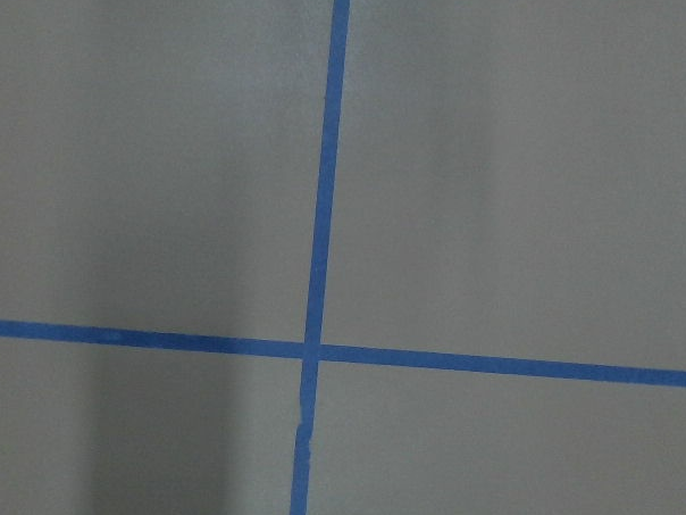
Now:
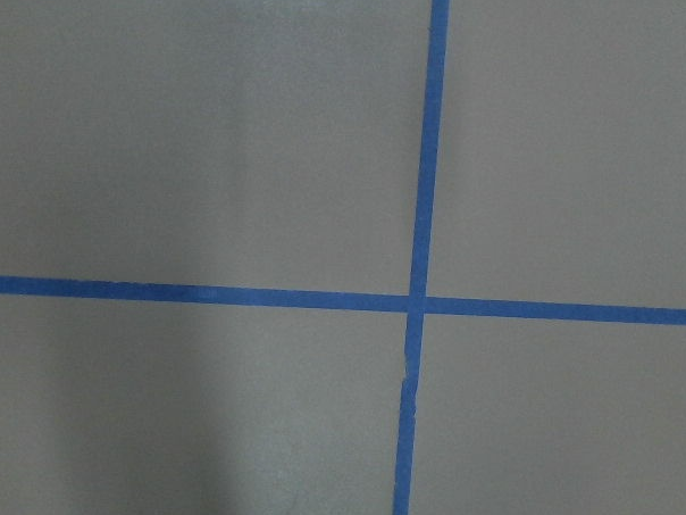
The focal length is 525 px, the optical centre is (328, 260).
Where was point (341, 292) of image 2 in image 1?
[239, 338]
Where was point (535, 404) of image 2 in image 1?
[430, 453]
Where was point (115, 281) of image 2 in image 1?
[29, 323]
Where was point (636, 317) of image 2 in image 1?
[531, 369]
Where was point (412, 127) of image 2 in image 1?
[308, 186]
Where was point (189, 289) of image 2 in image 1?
[96, 332]
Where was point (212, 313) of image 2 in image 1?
[117, 355]
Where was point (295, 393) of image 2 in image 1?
[194, 435]
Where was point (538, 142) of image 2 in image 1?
[428, 200]
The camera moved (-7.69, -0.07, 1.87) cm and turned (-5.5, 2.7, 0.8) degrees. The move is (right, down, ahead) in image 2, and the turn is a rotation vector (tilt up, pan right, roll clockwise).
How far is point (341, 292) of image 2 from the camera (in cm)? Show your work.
In image 1: (239, 338)
Lens distortion: small
Corrected for the turn = (239, 338) rotated by (5.5, -2.7, -0.8) degrees = (215, 289)
Parallax in x = 215 - 341 = -126 px
Pixels from centre = 215 - 328 = -113 px
Depth = (focal length × move right - pixels from centre × move ahead) / parallax = (525 × (-7.69) - (-113) × 1.87) / (-126) = (-4037.25 - (-211.31)) / (-126) = -3825.94 / (-126) = 30.4 cm
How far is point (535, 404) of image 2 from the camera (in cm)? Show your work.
In image 1: (430, 453)
Lens distortion: small
Corrected for the turn = (430, 453) rotated by (5.5, -2.7, -0.8) degrees = (404, 395)
Parallax in x = 404 - 535 = -131 px
Pixels from centre = 404 - 328 = 76 px
Depth = (focal length × move right - pixels from centre × move ahead) / parallax = (525 × (-7.69) - 76 × 1.87) / (-131) = (-4037.25 - 142.12) / (-131) = -4179.37 / (-131) = 31.9 cm
